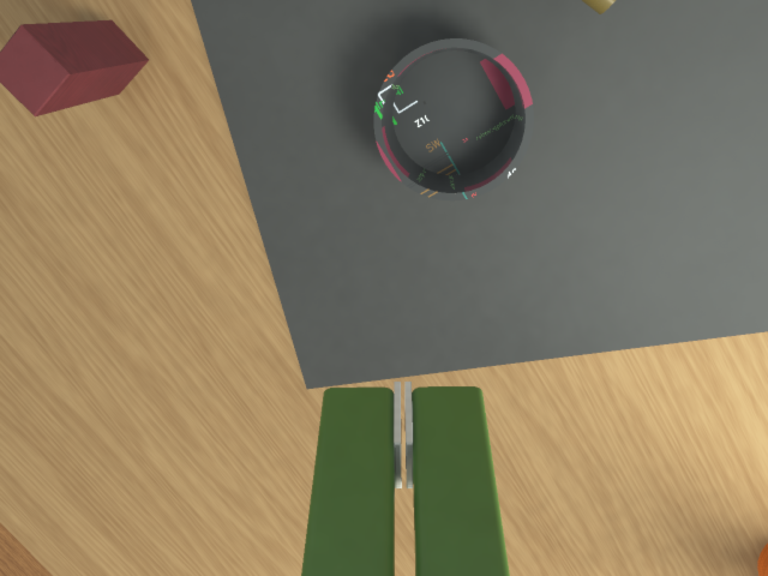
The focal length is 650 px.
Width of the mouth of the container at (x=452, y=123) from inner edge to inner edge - 8 cm
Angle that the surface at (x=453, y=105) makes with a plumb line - 90 deg
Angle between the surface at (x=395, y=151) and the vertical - 7 deg
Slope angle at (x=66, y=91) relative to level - 90 deg
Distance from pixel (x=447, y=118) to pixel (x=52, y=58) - 23 cm
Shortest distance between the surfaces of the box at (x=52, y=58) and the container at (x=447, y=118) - 16 cm
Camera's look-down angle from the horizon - 65 deg
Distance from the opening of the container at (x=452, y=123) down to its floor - 3 cm
